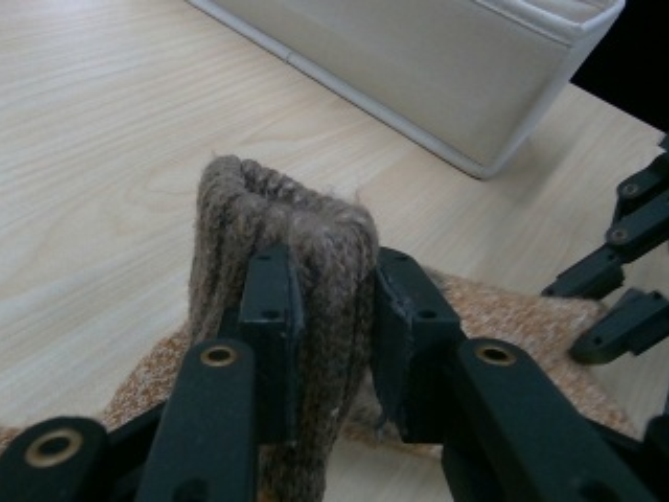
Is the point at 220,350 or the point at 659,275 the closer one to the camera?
the point at 220,350

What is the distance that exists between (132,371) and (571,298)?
185 millimetres

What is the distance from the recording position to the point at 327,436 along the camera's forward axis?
0.102 m

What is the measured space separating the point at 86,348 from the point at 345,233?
128mm

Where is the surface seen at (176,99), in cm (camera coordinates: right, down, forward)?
(-10.2, -9.8, 28.5)

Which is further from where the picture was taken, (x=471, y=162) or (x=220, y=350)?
(x=471, y=162)

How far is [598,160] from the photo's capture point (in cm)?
39.7

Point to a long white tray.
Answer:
[435, 72]

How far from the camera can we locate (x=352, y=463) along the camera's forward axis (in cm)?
17.3

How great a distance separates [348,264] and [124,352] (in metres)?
0.121

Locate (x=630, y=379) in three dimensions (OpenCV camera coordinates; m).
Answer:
(0.150, 0.066, 0.244)

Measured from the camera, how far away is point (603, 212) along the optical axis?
13.53 inches

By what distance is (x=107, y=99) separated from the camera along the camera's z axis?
0.875ft

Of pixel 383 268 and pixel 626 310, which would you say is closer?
pixel 383 268

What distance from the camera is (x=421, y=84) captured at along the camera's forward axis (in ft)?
1.001

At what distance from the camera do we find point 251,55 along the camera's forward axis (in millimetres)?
348

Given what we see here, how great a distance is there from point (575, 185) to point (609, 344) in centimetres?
20.4

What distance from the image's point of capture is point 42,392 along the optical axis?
154mm
